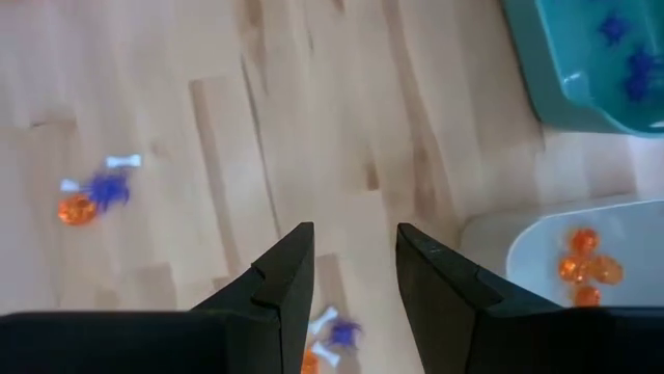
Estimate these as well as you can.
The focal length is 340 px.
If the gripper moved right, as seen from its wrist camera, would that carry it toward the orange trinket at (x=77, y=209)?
no
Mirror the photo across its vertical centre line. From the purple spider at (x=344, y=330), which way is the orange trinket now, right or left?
right
